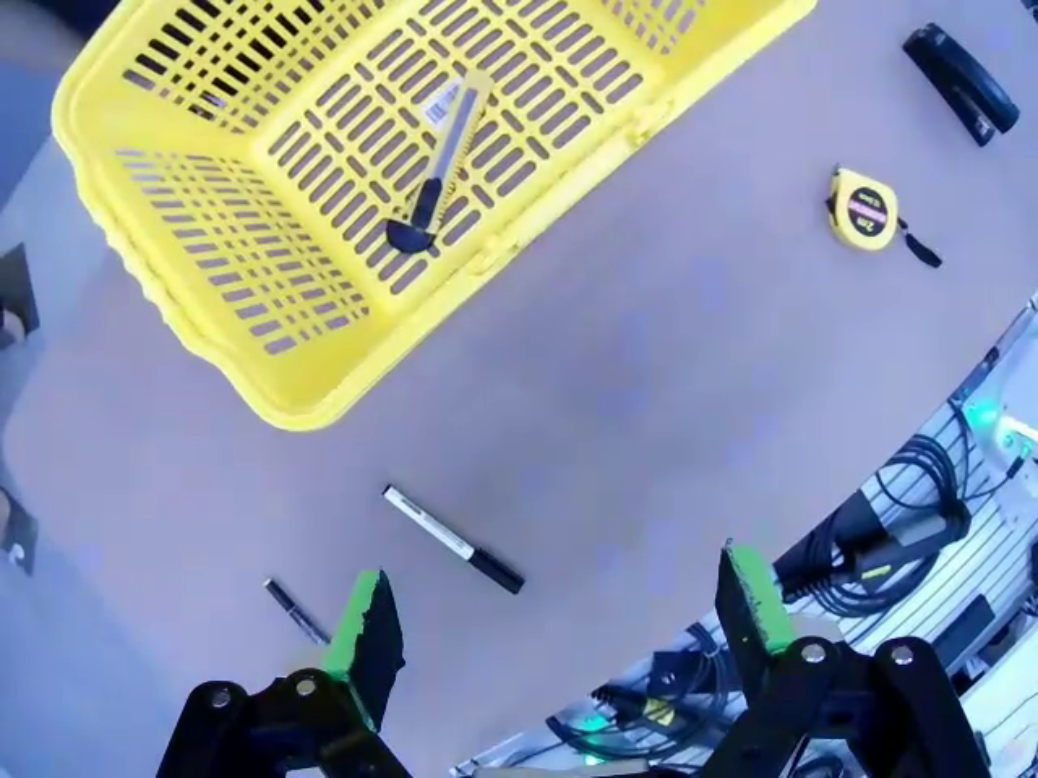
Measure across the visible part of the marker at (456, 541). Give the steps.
Real span ~ 13.4 cm
Edges: (386, 490), (519, 588)
Span in pixels = sqrt((519 - 386)**2 + (588 - 490)**2) = 165 px
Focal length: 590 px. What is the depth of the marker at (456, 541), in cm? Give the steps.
Distance from the camera = focal length * real span / span in pixels = 590 * 13.4 / 165 = 47.9 cm
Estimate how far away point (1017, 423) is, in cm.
52.6
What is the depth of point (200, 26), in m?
0.267
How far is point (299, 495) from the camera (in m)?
0.466
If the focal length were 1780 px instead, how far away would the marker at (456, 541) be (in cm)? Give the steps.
Distance from the camera = focal length * real span / span in pixels = 1780 * 13.4 / 165 = 144.6 cm
